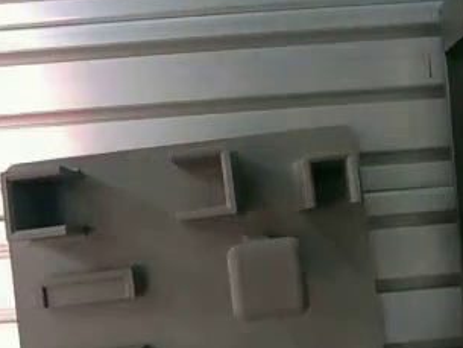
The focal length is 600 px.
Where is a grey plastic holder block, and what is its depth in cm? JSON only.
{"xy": [193, 297], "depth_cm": 36.3}
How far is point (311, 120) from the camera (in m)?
0.376
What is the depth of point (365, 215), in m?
0.369
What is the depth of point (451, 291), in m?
0.373
